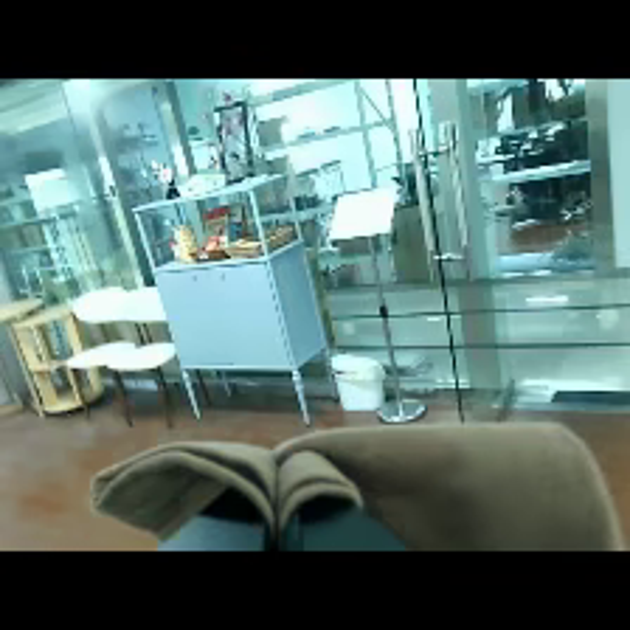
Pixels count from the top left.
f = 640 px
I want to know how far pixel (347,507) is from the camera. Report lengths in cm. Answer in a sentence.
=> The z-distance from the camera to pixel (347,507) is 15.4 centimetres.
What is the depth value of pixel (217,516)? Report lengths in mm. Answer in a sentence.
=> The depth of pixel (217,516) is 148 millimetres.
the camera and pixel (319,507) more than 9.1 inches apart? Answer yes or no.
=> no
